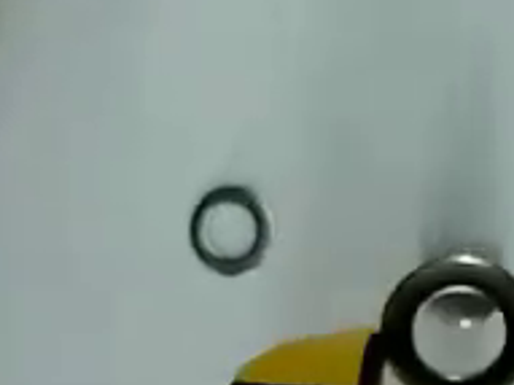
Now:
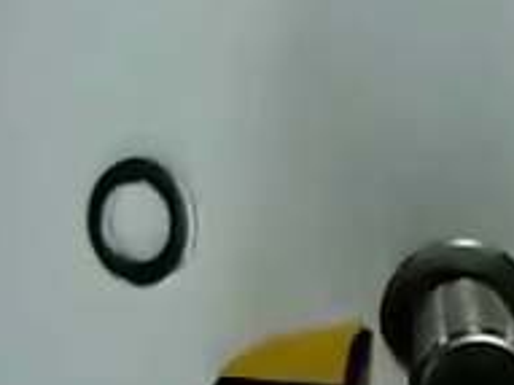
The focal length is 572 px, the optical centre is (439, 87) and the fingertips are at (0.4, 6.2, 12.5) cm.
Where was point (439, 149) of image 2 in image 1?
[451, 179]
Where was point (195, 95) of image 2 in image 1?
[257, 136]
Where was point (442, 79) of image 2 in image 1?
[449, 129]
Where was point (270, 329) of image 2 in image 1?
[298, 332]
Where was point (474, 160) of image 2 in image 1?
[481, 184]
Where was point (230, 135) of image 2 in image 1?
[286, 165]
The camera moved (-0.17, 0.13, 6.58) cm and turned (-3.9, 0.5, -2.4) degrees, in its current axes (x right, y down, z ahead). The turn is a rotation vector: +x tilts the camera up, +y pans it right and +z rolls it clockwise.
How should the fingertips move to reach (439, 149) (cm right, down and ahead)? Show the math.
Same point in image 1: (451, 179)
Lens distortion: small
Without the rotation = (451, 179) rotated by (3.9, -0.5, 2.4) degrees = (443, 140)
Disparity in y = 140 - 149 = -9 px, too small to triangulate
Depth by eye: about 14.4 cm
Right of the camera = (x - centre x) * depth / focal length = (439 - 439) * 14.4 / 572 = 0.0 cm
Down from the camera = (y - centre y) * depth / focal length = (149 - 87) * 14.4 / 572 = 1.6 cm
From the fingertips = (right, down, depth) - fingertips = (0.0, 1.6, 14.4) - (0.4, 6.2, 12.5) = (-0.4, -4.6, 1.9) cm
Between the fingers? no
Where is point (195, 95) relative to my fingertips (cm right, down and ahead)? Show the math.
Same point in image 1: (257, 136)
Lens distortion: too large to triangulate
Depth by eye: about 14.6 cm
Right of the camera: about -6.7 cm
Down from the camera: about 0.2 cm
From the fingertips = (right, down, depth) - fingertips = (-6.7, 0.2, 14.6) - (0.4, 6.2, 12.5) = (-7.1, -6.0, 2.1) cm
Between the fingers? no
